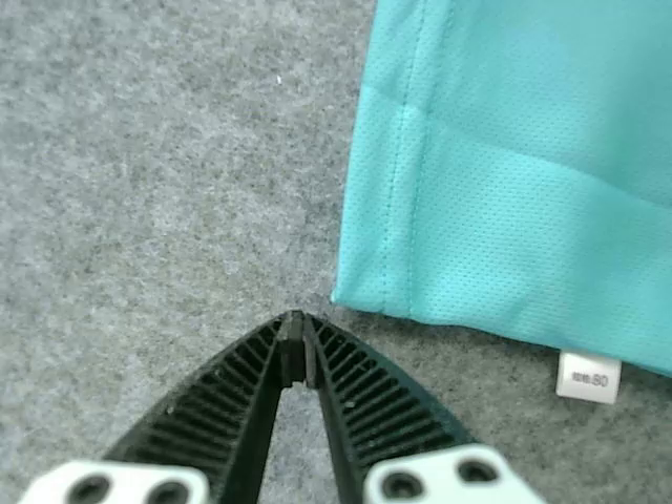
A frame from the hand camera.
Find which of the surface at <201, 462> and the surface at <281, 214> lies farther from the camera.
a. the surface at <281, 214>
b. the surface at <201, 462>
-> a.
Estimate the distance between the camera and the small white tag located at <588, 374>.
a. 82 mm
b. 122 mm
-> b.
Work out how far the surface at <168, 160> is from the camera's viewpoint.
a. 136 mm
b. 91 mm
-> a.
